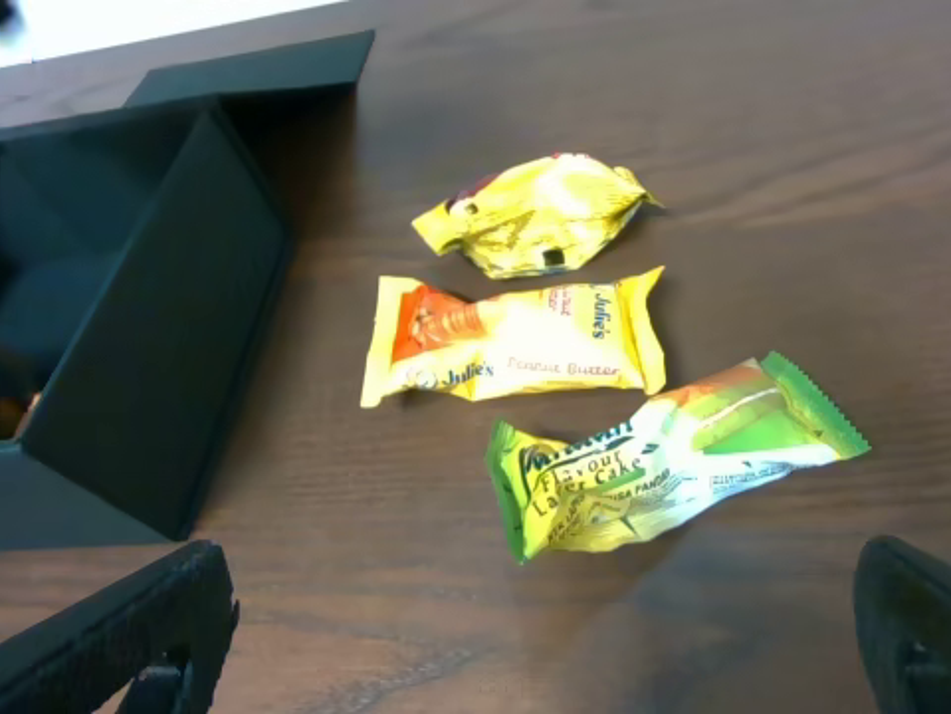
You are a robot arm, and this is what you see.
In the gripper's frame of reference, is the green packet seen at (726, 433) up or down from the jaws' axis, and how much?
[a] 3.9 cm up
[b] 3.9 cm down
[b]
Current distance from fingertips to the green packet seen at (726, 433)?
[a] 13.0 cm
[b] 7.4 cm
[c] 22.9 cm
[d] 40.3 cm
[a]
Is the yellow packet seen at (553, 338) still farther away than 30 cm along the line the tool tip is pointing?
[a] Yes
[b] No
[b]
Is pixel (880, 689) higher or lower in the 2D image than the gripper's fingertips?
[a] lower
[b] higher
[a]
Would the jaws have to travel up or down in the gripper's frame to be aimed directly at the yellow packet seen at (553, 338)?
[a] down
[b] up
[a]
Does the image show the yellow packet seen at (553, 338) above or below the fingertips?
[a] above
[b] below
[a]
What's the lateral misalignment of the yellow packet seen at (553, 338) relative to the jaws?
0.7 cm right
